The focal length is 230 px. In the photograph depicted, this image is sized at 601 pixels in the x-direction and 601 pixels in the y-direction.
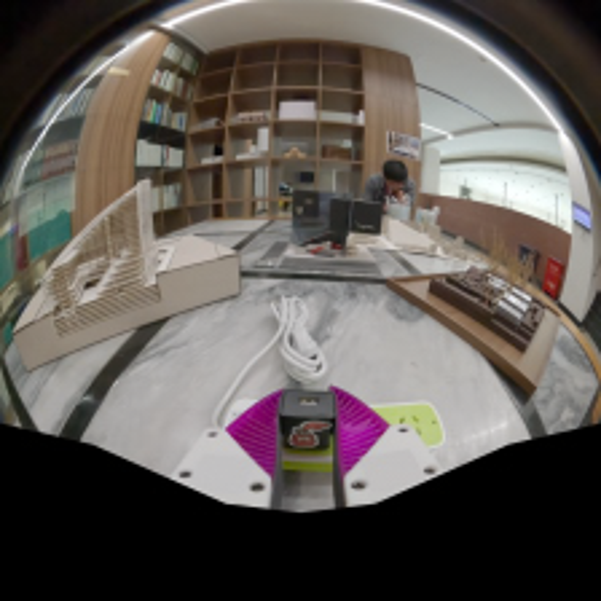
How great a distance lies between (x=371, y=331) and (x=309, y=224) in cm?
55.6

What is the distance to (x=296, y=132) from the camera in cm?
256.3

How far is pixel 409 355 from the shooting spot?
0.313 meters

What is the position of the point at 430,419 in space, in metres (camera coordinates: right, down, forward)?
(0.123, 0.114, 0.176)

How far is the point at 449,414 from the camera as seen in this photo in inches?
8.18

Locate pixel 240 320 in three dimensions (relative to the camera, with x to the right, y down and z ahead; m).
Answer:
(-0.103, 0.035, 0.388)

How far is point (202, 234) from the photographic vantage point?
1.128 m

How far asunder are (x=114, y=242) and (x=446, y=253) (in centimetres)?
124.7

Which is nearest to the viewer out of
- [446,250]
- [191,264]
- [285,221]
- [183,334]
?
[183,334]

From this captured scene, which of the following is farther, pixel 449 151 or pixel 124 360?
pixel 449 151

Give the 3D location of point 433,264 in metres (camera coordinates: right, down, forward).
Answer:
(0.494, -0.133, 0.771)

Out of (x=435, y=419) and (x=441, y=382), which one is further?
(x=441, y=382)

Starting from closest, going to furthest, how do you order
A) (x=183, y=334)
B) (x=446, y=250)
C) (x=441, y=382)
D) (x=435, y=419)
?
(x=435, y=419) → (x=441, y=382) → (x=183, y=334) → (x=446, y=250)

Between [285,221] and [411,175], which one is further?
[411,175]

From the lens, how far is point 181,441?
17.6cm

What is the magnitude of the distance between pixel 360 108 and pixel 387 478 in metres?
3.566

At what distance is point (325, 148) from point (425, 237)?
8.060 ft

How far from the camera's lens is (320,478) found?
156 mm

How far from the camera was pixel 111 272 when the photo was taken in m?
0.294

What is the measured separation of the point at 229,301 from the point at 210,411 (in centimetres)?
26.5

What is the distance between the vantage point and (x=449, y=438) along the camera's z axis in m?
0.177

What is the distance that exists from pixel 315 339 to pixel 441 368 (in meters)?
0.196

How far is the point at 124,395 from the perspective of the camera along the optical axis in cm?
20.8
